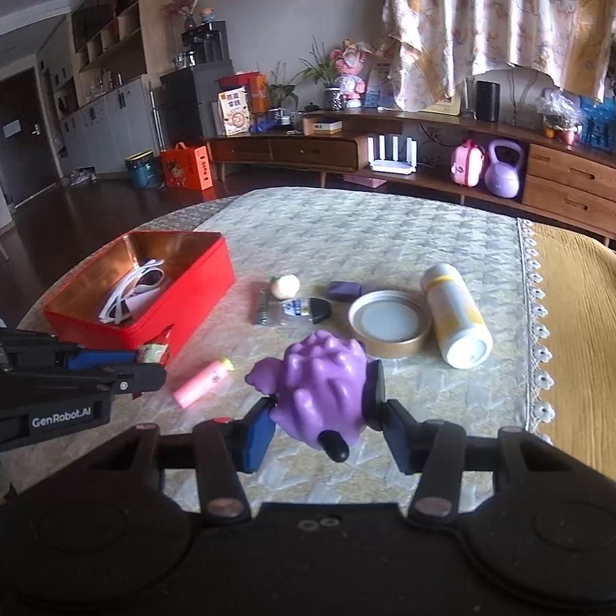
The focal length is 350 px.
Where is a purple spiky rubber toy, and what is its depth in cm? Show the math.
Pixel: (315, 384)
Endpoints: (288, 434), (337, 338)
Size in pixels = sqrt((337 - 288)^2 + (434 - 338)^2) = 108 px
Actual size: about 4.1 cm
Distance from the camera = focal length * actual size / size in pixels = 350 * 4.1 / 108 = 13.3 cm
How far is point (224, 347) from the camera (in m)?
0.339
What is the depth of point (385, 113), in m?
1.569
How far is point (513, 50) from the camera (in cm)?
107.2
